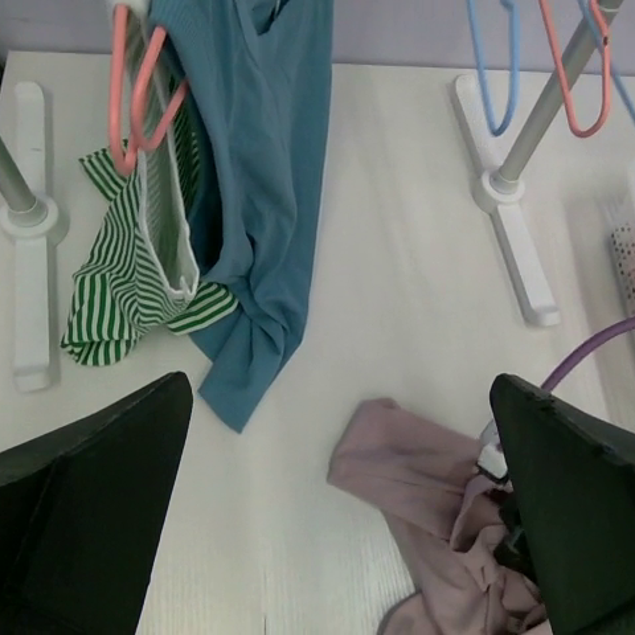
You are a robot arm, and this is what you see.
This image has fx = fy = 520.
- forward fingertip travel left to the cloth at (254, 60): 21.7 centimeters
- fingertip-to-cloth at (254, 60) lateral offset: left: 5.5 centimeters
